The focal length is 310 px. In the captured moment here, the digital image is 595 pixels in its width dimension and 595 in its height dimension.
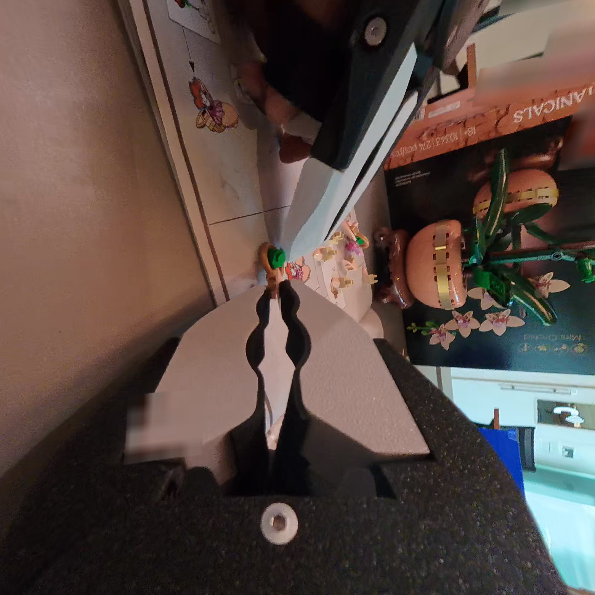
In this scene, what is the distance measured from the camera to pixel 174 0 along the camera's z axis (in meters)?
0.117

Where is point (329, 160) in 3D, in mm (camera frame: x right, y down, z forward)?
(11, -49, 113)

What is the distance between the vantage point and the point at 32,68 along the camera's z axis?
0.253ft

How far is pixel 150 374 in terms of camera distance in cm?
7.9

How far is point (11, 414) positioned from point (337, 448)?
76mm

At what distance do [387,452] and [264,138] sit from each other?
15.4 cm

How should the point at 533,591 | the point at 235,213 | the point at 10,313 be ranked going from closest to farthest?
the point at 533,591 < the point at 10,313 < the point at 235,213

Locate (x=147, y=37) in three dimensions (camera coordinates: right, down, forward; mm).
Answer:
(-51, -88, 106)

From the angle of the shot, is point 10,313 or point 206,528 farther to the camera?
point 10,313

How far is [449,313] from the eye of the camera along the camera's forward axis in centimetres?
35.9

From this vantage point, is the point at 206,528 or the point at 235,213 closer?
the point at 206,528

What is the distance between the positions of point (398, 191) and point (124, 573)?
1.209 ft

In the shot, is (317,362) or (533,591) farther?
(317,362)

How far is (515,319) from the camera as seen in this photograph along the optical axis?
328mm

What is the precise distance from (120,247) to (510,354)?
38.2 centimetres

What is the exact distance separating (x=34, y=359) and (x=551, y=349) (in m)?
0.407

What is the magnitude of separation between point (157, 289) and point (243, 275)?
45mm

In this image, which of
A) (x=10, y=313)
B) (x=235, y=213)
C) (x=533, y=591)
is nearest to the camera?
(x=533, y=591)

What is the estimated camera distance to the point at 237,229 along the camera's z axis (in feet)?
0.456

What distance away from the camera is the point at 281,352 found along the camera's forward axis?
16.1cm

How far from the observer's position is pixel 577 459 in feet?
13.749

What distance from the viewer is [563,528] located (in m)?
4.181

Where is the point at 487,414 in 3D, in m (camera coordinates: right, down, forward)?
(2.602, 1.633, 4.341)
